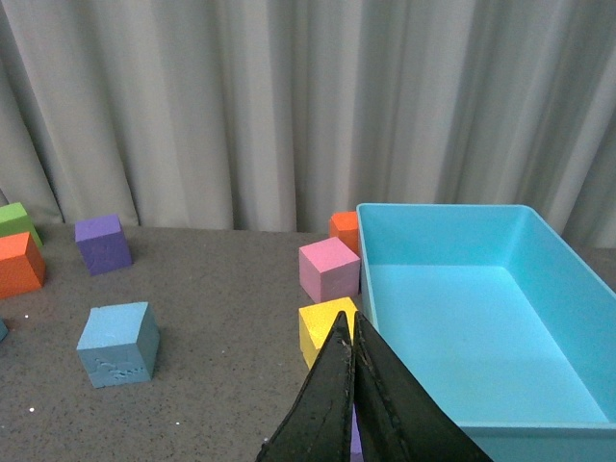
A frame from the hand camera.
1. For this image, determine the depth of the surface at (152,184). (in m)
0.647
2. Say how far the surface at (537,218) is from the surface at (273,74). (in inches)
16.1
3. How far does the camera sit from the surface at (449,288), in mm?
532
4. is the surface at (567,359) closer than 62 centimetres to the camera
yes
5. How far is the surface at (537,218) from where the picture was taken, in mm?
506
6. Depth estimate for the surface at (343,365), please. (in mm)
78
